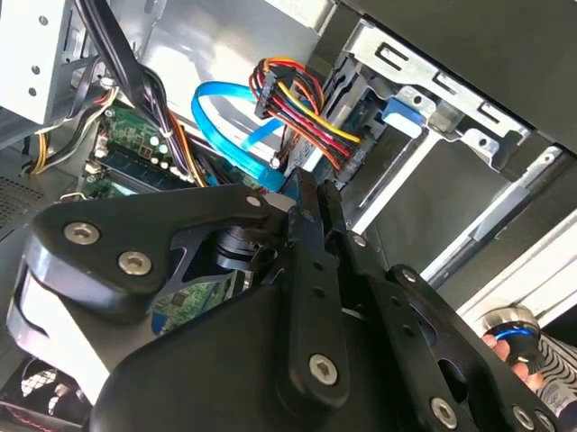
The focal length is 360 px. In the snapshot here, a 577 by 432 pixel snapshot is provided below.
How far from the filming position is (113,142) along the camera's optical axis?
0.316 meters

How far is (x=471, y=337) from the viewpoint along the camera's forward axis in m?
0.101

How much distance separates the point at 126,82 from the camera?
191mm

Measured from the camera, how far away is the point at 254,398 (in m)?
0.062

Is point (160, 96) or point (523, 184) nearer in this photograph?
point (523, 184)

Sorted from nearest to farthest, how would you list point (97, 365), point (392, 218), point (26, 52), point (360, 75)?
point (97, 365), point (26, 52), point (360, 75), point (392, 218)

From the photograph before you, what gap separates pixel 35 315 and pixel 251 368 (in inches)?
1.85

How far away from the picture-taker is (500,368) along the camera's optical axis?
0.303ft

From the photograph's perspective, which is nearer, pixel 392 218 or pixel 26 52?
pixel 26 52

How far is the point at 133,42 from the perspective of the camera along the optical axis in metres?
0.230

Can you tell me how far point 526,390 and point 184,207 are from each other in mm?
100

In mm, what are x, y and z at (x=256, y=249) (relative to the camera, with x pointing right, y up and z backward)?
(-10, -12, -114)

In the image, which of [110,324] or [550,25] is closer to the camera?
[110,324]

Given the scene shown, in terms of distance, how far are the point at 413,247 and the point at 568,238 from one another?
233mm

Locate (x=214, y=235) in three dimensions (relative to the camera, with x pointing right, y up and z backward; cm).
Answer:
(-2.2, -0.7, -10.8)

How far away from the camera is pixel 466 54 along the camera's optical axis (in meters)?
0.123

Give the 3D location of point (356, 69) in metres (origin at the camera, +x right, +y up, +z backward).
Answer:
(0.036, 0.074, -0.183)

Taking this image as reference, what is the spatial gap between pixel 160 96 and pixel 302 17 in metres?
0.143

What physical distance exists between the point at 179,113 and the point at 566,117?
0.278 m

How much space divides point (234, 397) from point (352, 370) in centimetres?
2.8

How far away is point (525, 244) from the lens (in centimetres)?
16.1

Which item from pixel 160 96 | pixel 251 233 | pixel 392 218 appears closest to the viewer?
pixel 251 233

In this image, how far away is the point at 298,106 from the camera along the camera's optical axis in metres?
0.157
